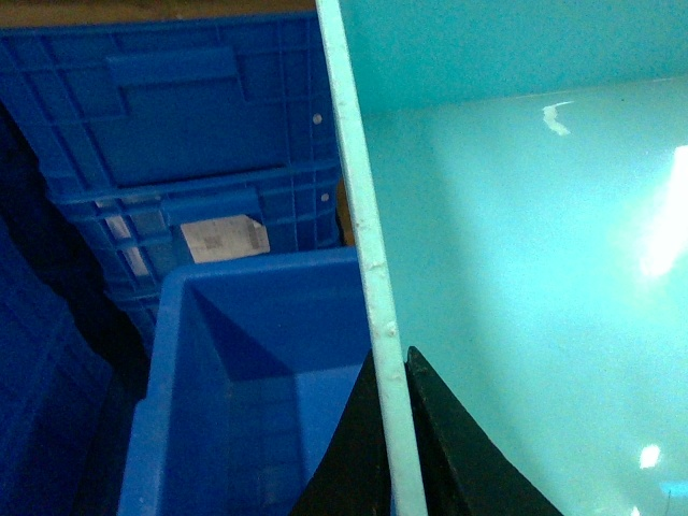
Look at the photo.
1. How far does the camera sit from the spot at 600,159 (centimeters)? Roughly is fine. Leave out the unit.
18
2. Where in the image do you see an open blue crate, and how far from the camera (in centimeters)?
247,398, 42 cm
